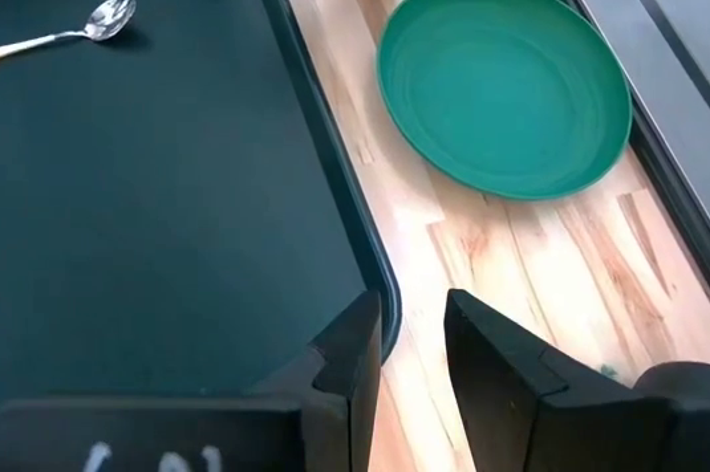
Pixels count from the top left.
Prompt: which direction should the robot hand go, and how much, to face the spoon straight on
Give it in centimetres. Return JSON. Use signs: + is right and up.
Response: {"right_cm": -25.8, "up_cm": 10.7}

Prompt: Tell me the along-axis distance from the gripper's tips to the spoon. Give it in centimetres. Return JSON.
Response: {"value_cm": 35.0}

